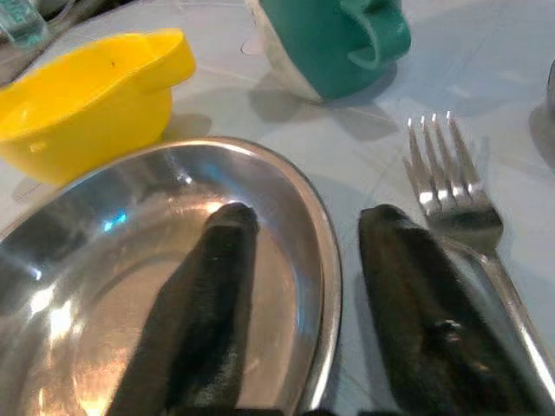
Query: Is pixel (484, 89) less than 7 cm from the camera? (Y/N)
Result: N.
Query: What depth does the camera see pixel (479, 133) at (centimetres)?
Result: 15.1
Query: Give me the range from the camera to the fork at (459, 208). In centimetres, please.
Result: 12.8
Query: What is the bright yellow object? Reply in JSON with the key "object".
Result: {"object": "bowl"}
Query: Pixel (81, 257) and pixel (234, 341): which one is nearer to the camera?
Result: pixel (234, 341)
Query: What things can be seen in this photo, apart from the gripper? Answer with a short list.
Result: Metal plate, yellow bowl, green and white cup, fork
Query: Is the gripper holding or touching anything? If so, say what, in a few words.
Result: It doesn't seem to be gripping anything; its fingers are open around the plate's rim.
